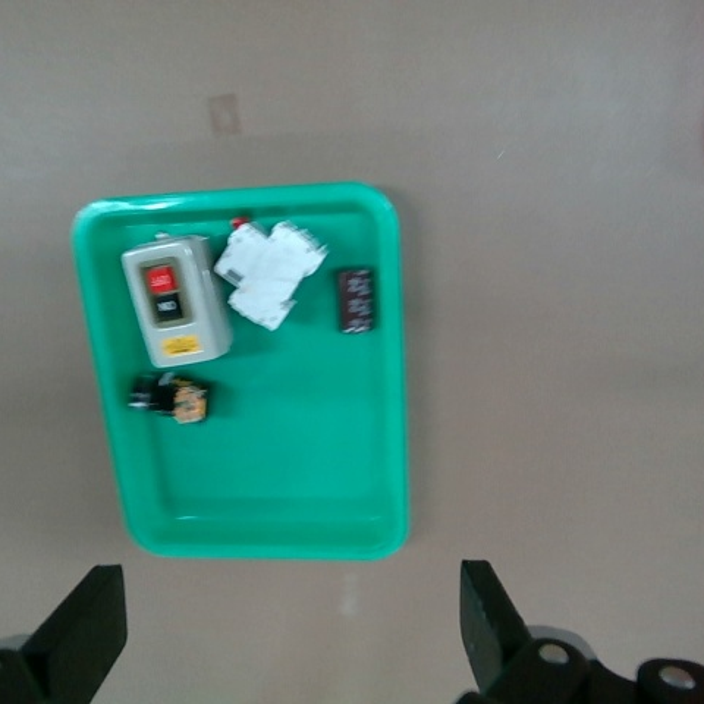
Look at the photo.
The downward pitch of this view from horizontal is 72 deg.
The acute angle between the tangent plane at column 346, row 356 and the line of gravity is 89 deg.
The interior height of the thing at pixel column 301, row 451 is 3 cm.
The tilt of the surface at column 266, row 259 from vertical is 88 deg.
